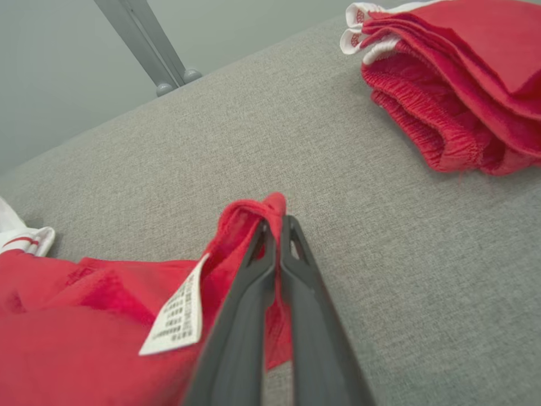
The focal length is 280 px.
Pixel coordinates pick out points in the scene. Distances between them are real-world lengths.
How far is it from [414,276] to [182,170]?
0.608 feet

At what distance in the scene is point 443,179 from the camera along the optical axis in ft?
0.557

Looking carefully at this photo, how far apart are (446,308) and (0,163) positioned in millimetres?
877

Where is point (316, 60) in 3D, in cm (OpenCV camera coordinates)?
(4.6, -14.1, 27.3)

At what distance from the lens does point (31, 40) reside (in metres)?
0.466

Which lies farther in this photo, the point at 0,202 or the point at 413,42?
the point at 0,202

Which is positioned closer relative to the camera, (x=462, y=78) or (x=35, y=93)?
(x=462, y=78)

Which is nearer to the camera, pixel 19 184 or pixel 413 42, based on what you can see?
pixel 413 42

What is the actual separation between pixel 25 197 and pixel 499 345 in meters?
0.410

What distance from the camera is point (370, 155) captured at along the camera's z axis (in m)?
0.192

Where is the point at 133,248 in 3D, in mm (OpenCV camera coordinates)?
(-100, 34, 202)

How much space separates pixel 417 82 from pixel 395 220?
8.9 cm

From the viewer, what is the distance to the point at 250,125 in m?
0.241

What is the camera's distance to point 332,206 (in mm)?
179

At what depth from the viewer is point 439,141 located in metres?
0.168

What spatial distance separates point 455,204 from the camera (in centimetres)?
16.0

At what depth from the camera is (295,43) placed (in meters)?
0.312
